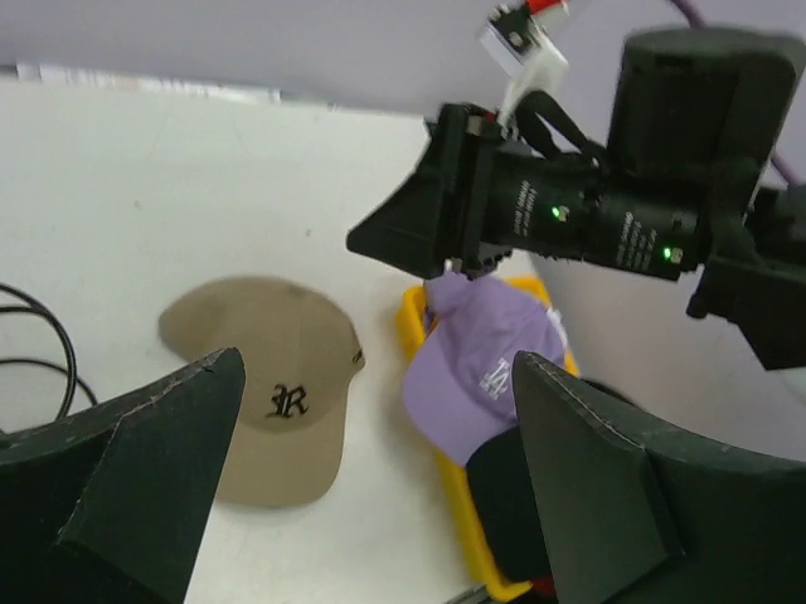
As a shutter curtain closes across the frame starting from the right, which is hidden last, the tan cap at pixel (295, 339) or the lavender hat?
Options: the tan cap | the lavender hat
the tan cap
Turning the picture a quarter turn clockwise, is the tan cap at pixel (295, 339) then above or below the brim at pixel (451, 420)?
Options: above | below
above
